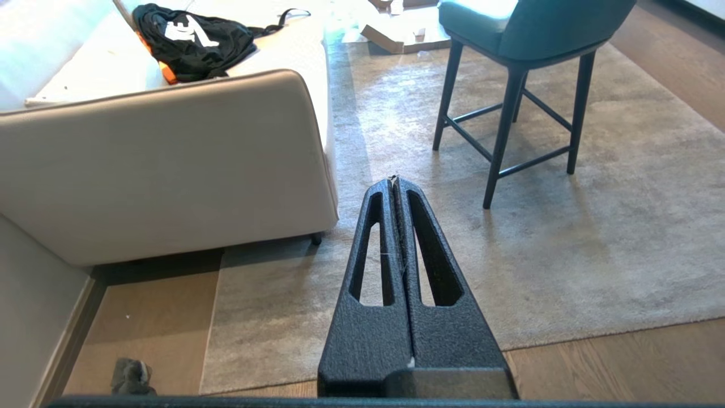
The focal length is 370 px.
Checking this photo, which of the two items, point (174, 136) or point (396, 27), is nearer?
point (174, 136)

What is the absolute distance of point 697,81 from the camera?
168.9 centimetres

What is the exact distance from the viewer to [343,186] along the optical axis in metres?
1.446

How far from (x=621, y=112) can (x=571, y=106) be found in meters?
0.197

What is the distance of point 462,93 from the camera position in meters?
1.783

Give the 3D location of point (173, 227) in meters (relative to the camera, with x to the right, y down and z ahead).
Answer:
(-0.545, 0.055, 1.038)

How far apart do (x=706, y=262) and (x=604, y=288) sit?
339mm

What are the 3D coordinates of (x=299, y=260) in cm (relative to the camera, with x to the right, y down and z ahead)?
(-21.8, 18.0, 123.5)

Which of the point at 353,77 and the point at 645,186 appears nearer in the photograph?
the point at 645,186

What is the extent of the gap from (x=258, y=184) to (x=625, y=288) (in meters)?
1.095

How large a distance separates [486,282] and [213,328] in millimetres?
847

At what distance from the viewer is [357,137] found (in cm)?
163.3

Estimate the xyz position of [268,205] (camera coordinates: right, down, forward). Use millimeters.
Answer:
(-267, -6, 1018)

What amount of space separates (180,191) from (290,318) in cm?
48.4

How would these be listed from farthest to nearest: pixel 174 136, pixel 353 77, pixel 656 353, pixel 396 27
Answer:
1. pixel 396 27
2. pixel 353 77
3. pixel 656 353
4. pixel 174 136

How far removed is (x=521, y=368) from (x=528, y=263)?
1.078ft

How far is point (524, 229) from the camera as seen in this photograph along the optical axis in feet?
4.039

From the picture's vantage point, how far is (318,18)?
1.556 m

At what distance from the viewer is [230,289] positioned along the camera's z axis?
1.187 metres

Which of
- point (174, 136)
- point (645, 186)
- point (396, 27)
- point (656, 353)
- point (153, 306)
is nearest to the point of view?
point (174, 136)

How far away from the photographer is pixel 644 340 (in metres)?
0.977

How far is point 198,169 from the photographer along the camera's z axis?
89.3 cm

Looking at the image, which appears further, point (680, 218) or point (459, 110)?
point (459, 110)
